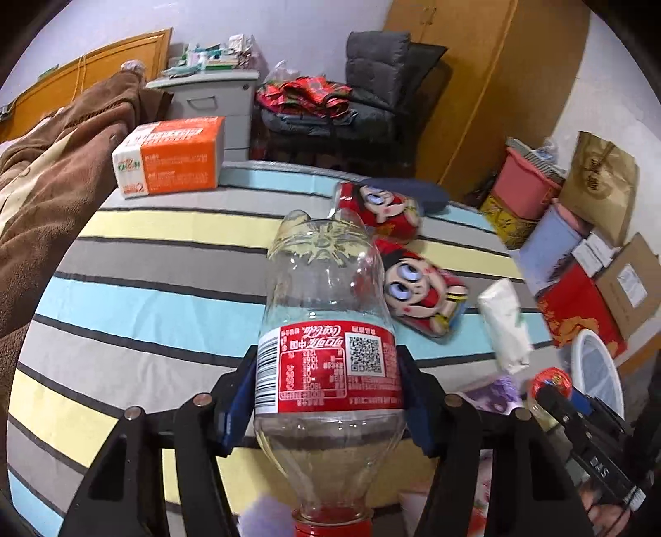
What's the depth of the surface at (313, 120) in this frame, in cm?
about 63 cm
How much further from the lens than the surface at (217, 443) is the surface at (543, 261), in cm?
about 62 cm
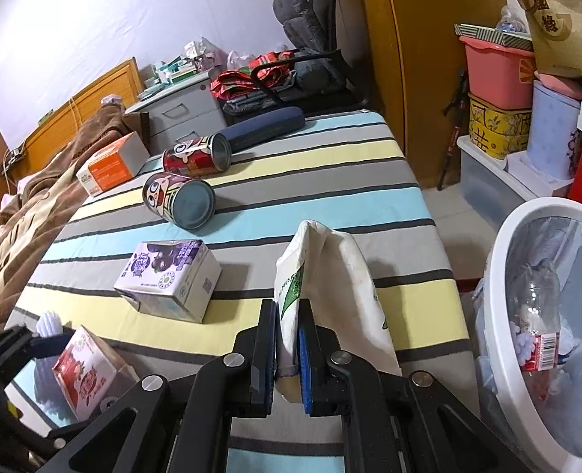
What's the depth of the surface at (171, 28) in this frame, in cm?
about 98 cm
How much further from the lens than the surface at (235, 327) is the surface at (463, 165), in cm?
about 62 cm
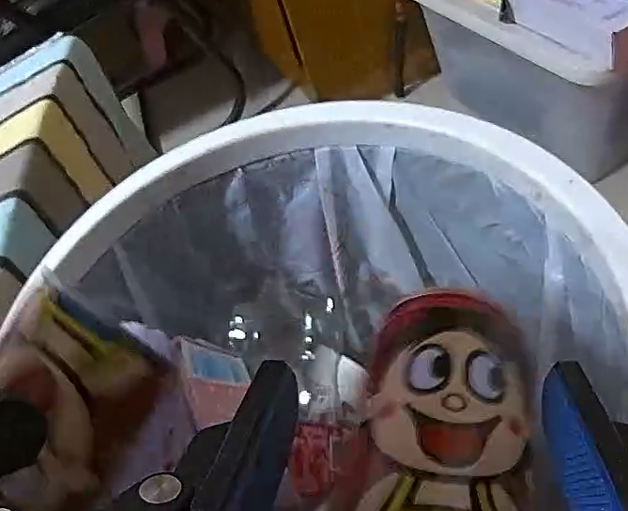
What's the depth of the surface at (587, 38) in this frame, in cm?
about 60 cm
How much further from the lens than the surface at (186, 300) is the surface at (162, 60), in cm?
about 111 cm
